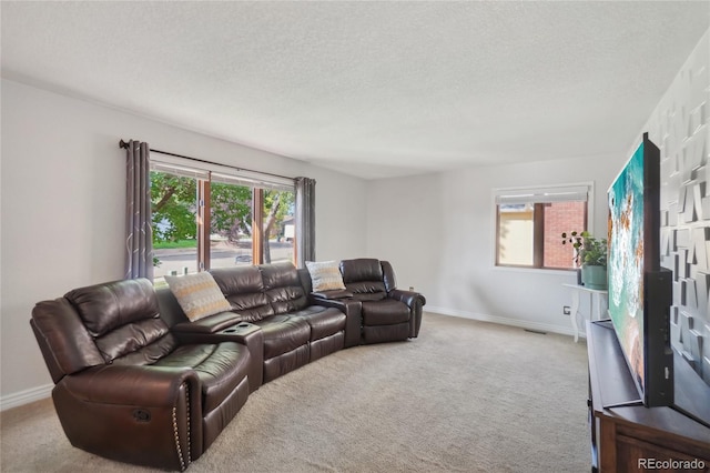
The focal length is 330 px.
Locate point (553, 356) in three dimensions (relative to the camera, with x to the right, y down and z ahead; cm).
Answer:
(220, 134, 367)

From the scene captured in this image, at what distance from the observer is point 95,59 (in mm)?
2141

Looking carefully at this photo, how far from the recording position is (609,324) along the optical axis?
7.86ft

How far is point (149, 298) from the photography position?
2.64m

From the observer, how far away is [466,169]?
542 centimetres

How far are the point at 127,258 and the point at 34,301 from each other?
2.26 feet

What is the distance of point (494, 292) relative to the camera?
5168mm

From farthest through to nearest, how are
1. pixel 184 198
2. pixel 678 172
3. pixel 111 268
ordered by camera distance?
pixel 184 198
pixel 111 268
pixel 678 172

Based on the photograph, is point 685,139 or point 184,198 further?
point 184,198

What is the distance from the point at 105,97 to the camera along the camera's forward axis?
277cm

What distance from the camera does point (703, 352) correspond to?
1.54 metres

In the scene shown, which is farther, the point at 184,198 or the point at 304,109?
the point at 184,198

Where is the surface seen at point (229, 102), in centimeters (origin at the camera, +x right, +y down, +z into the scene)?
(-108, -114, 282)

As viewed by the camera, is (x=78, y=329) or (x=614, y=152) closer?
(x=78, y=329)

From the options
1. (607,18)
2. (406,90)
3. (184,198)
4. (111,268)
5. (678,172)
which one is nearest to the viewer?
(607,18)

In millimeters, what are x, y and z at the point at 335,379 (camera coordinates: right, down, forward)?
(-180, 1325, 3070)

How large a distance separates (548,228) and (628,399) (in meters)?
4.05

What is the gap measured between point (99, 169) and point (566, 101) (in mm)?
4055

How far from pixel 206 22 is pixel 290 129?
1.77 meters

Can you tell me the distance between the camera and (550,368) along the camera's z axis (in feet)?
11.0

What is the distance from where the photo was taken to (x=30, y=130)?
102 inches

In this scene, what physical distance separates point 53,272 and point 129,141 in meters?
1.30

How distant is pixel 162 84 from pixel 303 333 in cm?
245
